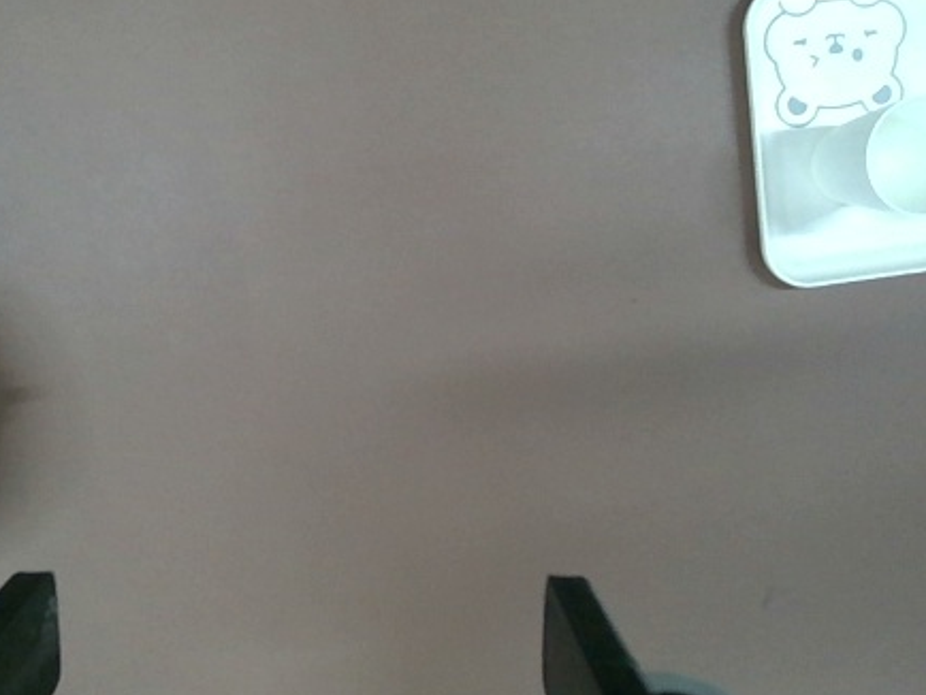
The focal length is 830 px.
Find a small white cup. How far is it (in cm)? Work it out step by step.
Location: (912, 158)
Edge pixels: (899, 103), (899, 212)
Size in pixels = 212 − 103 = 109 px
Real size ≈ 6.9 cm
Depth = focal length × real size / size in pixels = 830 × 6.9 / 109 = 52.5 cm
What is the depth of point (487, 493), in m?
0.63
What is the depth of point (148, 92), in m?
0.59
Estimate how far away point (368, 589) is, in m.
0.63
